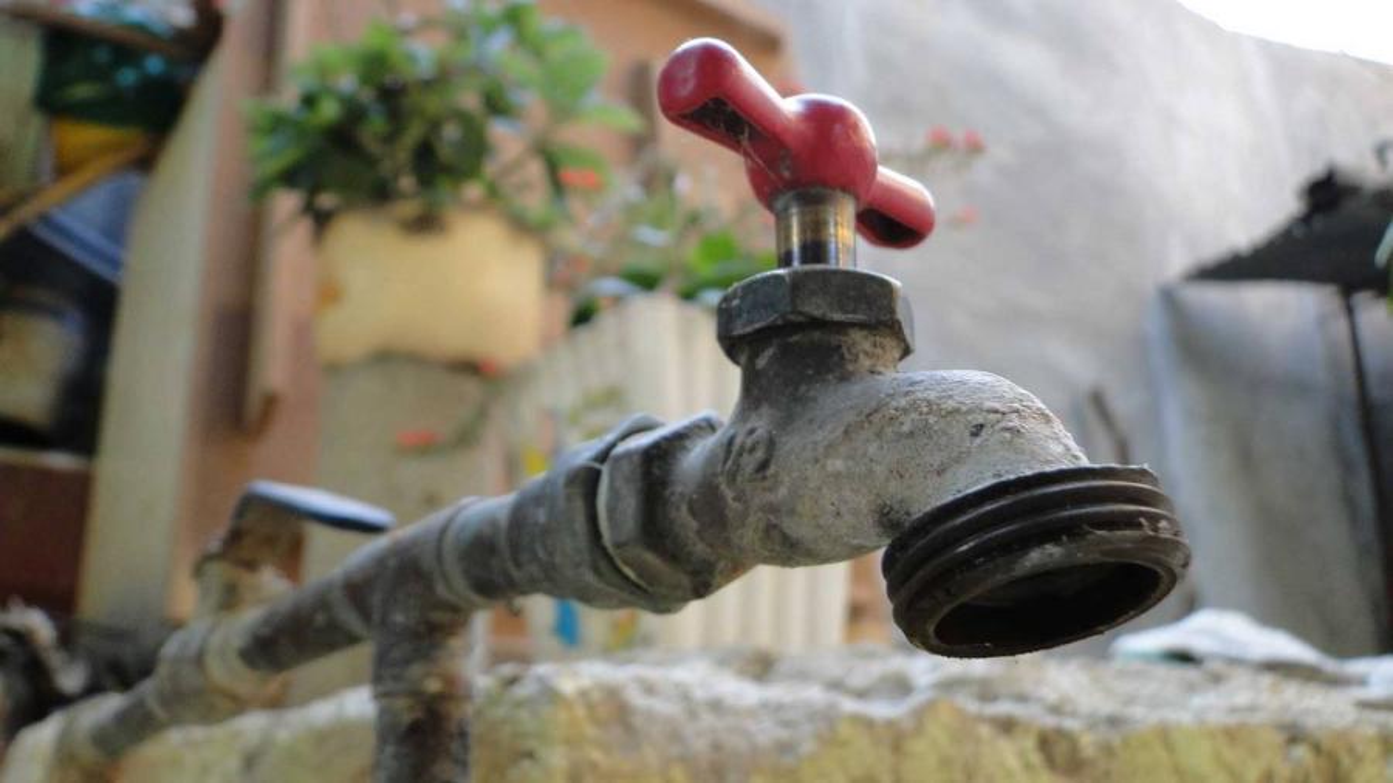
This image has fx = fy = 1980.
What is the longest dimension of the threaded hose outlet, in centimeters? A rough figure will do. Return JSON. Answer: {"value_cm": 3}
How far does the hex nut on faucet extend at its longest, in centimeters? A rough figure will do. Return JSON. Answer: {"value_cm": 2}
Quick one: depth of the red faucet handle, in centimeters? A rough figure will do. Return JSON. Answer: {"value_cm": 23}
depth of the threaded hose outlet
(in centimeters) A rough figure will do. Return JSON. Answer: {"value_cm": 19}
